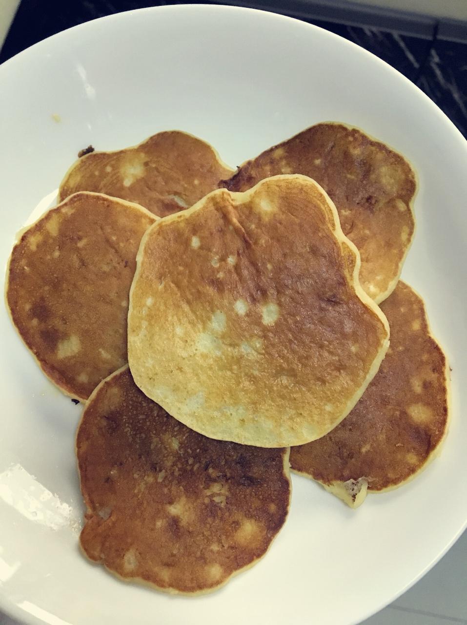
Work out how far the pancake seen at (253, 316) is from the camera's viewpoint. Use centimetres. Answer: Roughly 29.0 centimetres.
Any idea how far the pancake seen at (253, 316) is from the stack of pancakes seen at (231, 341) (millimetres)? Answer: They're about 14 millimetres apart.
